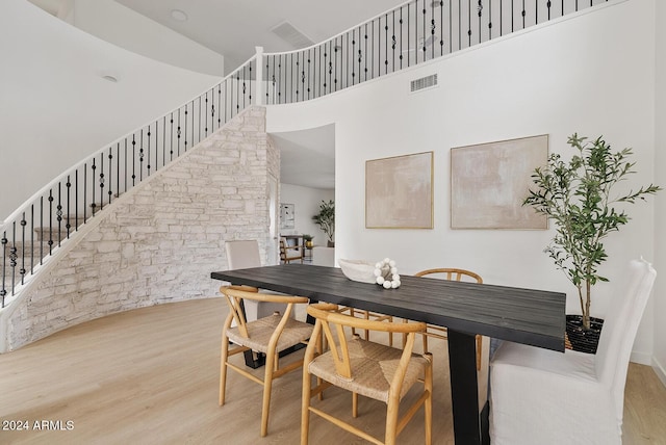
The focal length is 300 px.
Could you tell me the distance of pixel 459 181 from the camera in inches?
137

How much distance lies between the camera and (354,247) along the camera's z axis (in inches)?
172

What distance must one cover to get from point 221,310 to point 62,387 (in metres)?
2.07

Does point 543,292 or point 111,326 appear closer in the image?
point 543,292

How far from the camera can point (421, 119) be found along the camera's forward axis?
12.5 feet

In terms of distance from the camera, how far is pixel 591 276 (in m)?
2.39

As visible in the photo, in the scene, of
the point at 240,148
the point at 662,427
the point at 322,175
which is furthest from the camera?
the point at 322,175

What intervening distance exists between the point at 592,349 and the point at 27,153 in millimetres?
6864

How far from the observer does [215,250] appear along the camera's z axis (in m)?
5.00

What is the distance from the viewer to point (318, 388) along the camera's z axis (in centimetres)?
168

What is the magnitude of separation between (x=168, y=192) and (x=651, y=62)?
18.8 ft

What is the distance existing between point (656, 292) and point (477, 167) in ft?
6.01

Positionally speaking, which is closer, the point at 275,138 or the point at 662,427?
the point at 662,427

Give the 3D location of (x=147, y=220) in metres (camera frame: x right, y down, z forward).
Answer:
(-2.72, -0.02, 4.42)

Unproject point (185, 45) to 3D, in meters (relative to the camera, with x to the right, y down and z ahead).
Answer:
(-3.26, -3.93, 6.68)

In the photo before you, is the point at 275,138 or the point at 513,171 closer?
the point at 513,171

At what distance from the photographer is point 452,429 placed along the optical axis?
5.75 ft

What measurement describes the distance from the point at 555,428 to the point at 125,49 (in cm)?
764

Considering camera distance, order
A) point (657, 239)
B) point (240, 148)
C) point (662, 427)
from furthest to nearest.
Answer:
point (240, 148) > point (657, 239) > point (662, 427)

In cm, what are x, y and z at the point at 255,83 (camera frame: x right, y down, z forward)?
(-150, -268, 582)

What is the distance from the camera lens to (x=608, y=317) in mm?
1500

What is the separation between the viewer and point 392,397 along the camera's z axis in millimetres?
1234

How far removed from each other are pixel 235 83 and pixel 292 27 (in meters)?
1.64
